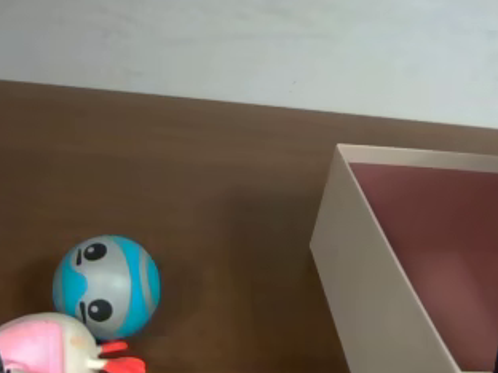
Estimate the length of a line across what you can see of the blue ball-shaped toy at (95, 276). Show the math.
True span ~ 5.6 cm
Edge pixels: (65, 255), (150, 314)
Apparent span = sqrt((150 - 65)**2 + (314 - 255)**2) = 103 px
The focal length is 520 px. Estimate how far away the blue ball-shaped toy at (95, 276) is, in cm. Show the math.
Depth = focal length * true span / apparent span = 520 * 5.6 / 103 = 28.3 cm
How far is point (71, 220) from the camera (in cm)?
39.1
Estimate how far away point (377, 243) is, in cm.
29.5
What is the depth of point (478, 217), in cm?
41.9
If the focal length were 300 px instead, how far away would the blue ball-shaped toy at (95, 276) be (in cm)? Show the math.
Depth = focal length * true span / apparent span = 300 * 5.6 / 103 = 16.3 cm
